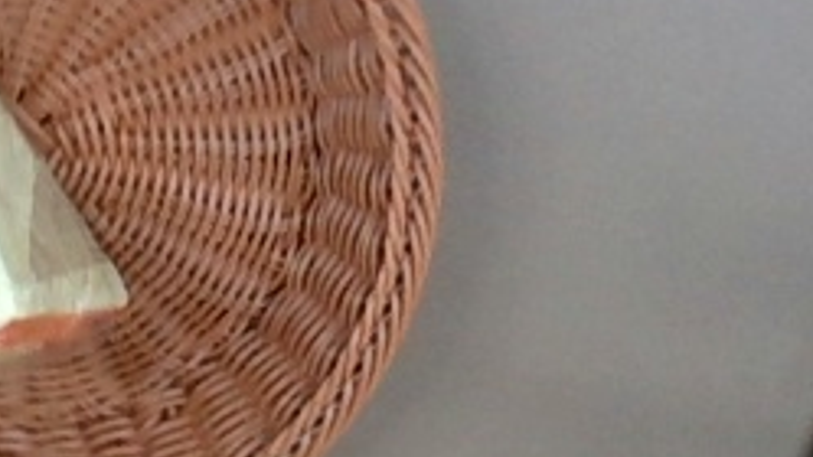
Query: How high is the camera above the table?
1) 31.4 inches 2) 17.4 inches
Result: 2) 17.4 inches
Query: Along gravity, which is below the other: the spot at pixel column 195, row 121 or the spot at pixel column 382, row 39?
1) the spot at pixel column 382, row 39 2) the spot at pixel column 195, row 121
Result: 2) the spot at pixel column 195, row 121
